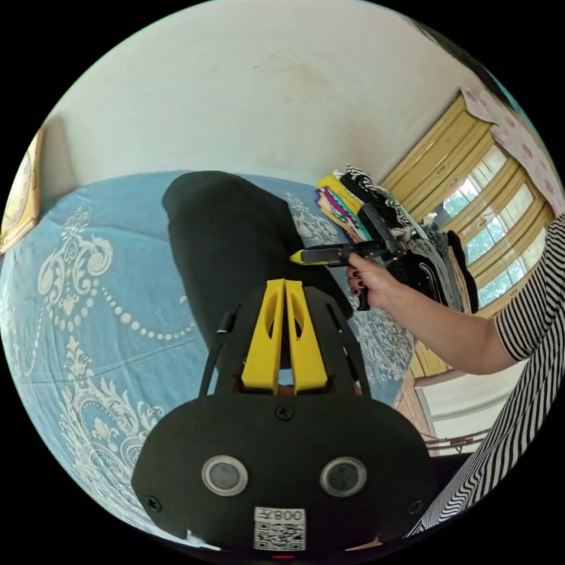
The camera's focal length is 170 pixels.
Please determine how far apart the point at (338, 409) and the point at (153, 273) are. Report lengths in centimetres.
Roughly 41.6 centimetres.
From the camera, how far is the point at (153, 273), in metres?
I'd estimate 0.304 metres.
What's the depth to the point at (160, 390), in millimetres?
Its depth is about 216 millimetres.
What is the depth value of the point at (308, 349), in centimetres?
Roughly 7.5 centimetres.
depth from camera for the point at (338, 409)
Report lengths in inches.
I'd estimate 1.9 inches.
